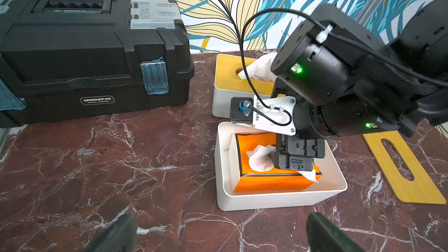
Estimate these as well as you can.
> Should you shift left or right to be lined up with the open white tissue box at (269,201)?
right
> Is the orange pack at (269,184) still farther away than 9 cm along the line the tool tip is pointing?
Yep
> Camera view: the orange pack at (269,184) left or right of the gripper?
right
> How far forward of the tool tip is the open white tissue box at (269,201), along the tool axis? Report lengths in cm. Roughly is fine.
16
